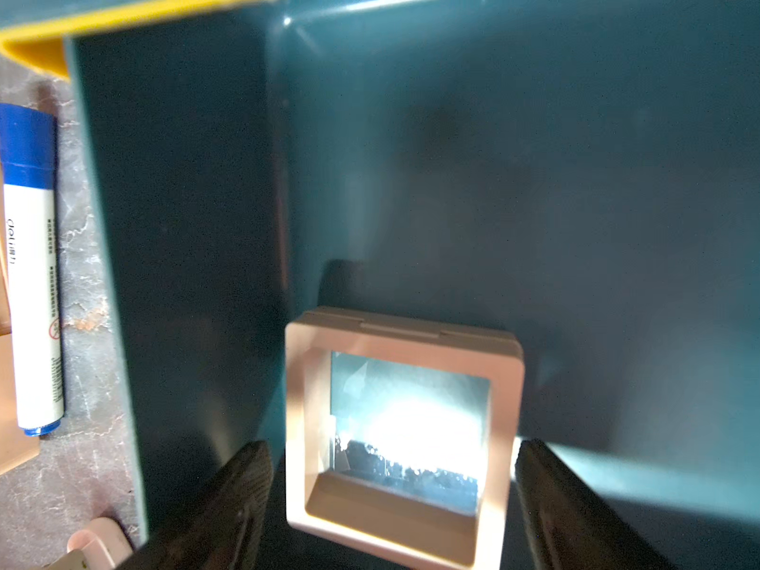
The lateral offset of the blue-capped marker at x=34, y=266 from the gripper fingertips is 16.4cm to the left.
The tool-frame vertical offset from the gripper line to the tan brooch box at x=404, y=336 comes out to 3.3cm up.
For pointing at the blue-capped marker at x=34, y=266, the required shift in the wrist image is up.
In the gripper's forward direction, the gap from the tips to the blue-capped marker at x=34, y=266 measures 7.0cm.
